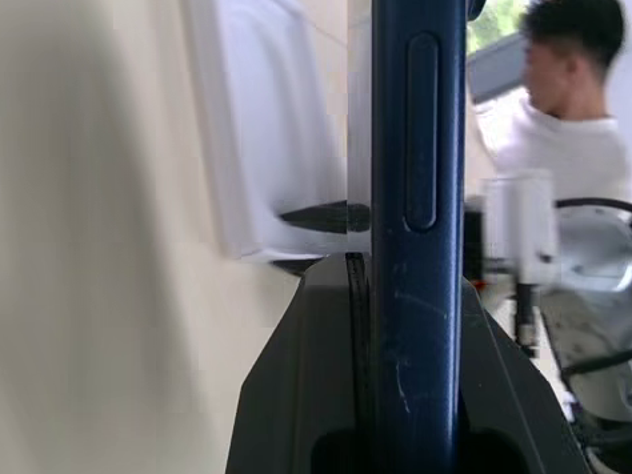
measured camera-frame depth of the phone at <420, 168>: 5.8 cm
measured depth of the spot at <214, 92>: 25.7 cm
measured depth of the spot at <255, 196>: 26.1 cm
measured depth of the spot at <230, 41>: 27.7 cm
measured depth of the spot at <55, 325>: 15.6 cm
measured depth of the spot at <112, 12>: 21.5 cm
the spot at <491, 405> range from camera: 6.3 cm
